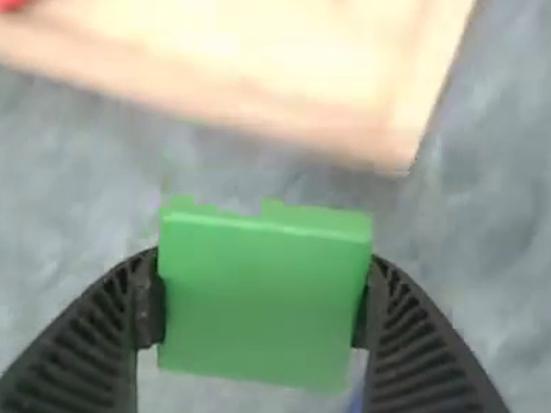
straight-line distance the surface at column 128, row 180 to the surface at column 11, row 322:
5.5 cm.
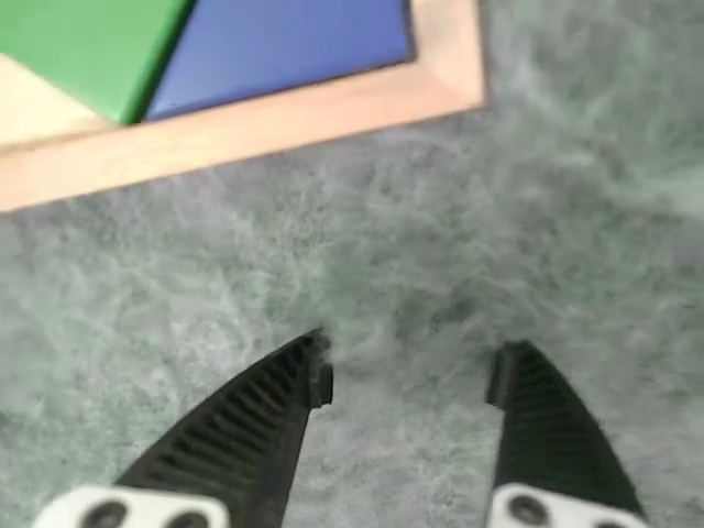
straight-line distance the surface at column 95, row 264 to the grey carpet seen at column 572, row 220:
10.6 cm.
